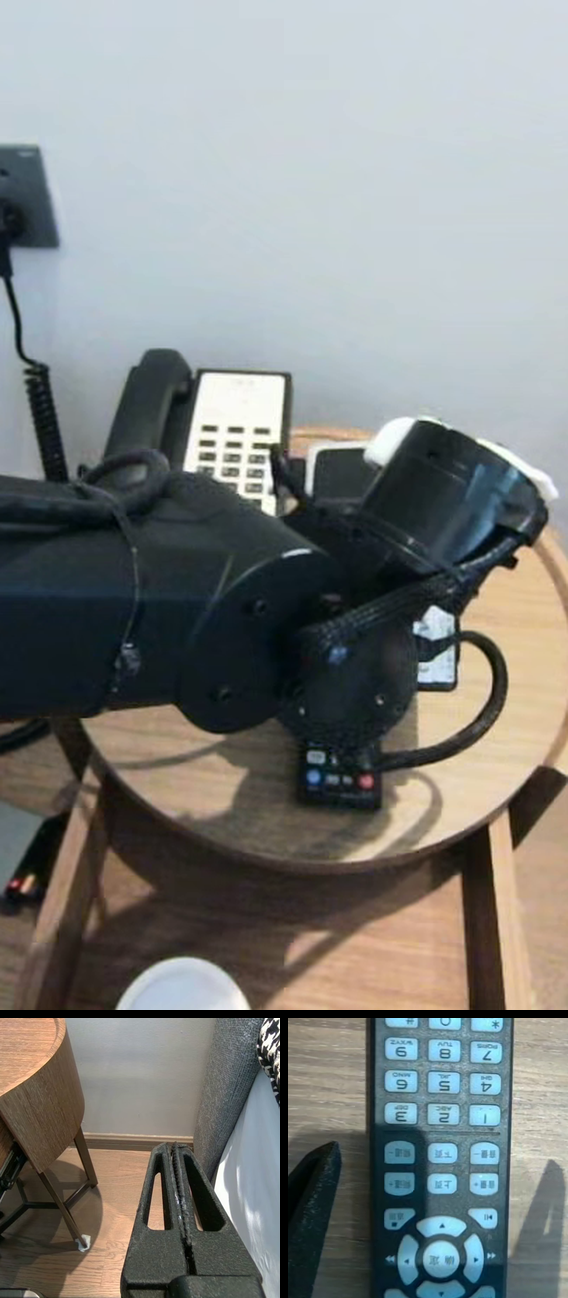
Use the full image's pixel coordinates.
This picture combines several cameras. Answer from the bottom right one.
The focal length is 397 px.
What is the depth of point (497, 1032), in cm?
13.5
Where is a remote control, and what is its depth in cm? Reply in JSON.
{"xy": [441, 1100], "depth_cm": 13.4}
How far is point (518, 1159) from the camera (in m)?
0.17
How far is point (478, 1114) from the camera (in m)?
0.14
